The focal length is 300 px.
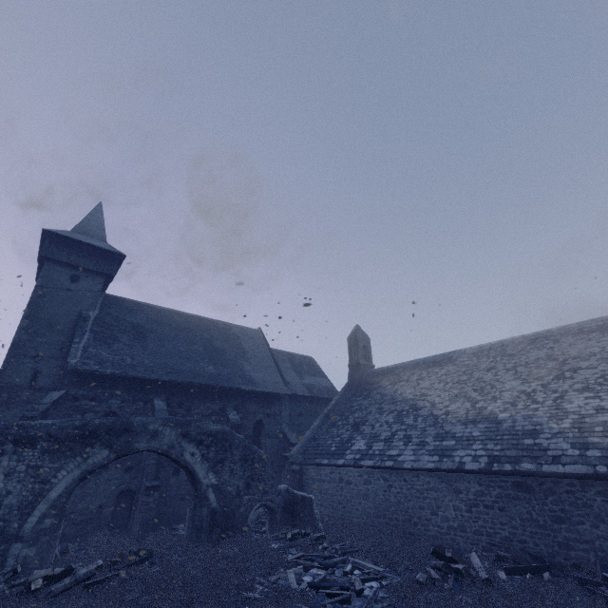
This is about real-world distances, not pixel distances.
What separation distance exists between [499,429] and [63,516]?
15958 mm

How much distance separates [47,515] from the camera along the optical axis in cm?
985

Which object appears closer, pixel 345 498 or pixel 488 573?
pixel 488 573

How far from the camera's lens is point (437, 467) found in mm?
12102

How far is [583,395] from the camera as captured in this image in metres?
11.3

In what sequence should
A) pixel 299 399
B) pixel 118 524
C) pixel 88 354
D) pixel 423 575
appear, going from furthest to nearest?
1. pixel 299 399
2. pixel 88 354
3. pixel 118 524
4. pixel 423 575

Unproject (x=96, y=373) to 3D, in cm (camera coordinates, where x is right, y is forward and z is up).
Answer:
(-1047, 1533, -352)

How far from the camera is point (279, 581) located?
901 cm

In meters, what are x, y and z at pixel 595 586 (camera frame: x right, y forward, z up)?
(7.41, 7.74, -7.19)

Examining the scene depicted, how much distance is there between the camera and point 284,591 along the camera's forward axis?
7.48 metres

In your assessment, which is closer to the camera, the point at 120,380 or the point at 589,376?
the point at 589,376

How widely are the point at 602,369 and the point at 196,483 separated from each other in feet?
55.5

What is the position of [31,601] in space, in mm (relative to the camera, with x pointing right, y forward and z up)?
(-6278, 7012, -6869)

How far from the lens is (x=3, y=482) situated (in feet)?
31.4

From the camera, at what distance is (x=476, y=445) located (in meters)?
12.0

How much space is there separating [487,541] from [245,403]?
1402 centimetres

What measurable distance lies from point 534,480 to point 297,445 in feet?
42.3

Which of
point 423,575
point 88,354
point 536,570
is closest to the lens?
point 423,575

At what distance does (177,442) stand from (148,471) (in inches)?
132

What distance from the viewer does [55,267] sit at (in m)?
17.9

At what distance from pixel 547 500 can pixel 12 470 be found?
1701 centimetres

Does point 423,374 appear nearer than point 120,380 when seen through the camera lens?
No

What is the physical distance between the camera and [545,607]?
21.5 feet
